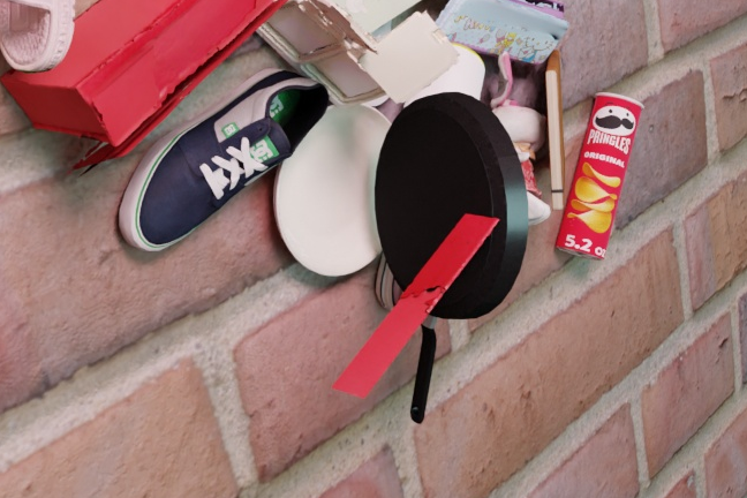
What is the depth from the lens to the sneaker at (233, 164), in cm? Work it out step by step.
Opposite edges: (119, 232), (313, 81)
Real size parallel to the image plane: about 22.8 cm
Size in pixels = sqrt((313 - 119)^2 + (232 - 81)^2) = 246 px
Focal length: about 1060 px
Distance from the camera = focal length * real size / size in pixels = 1060 * 22.8 / 246 = 98.2 cm
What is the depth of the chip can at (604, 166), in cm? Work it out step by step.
Opposite edges: (618, 94), (578, 254)
Real size parallel to the image plane: about 22.7 cm
Size in pixels = sqrt((618 - 578)^2 + (254 - 94)^2) = 165 px
Distance from the camera = focal length * real size / size in pixels = 1060 * 22.7 / 165 = 145.8 cm
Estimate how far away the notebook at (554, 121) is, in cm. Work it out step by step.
Opposite edges: (551, 54), (558, 211)
Real size parallel to the image plane: about 19.4 cm
Size in pixels = sqrt((558 - 551)^2 + (211 - 54)^2) = 157 px
Distance from the camera = focal length * real size / size in pixels = 1060 * 19.4 / 157 = 131.0 cm
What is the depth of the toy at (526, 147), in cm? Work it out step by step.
Opposite edges: (498, 57), (550, 215)
Real size parallel to the image plane: about 19.6 cm
Size in pixels = sqrt((550 - 498)^2 + (215 - 57)^2) = 166 px
Distance from the camera = focal length * real size / size in pixels = 1060 * 19.6 / 166 = 125.2 cm
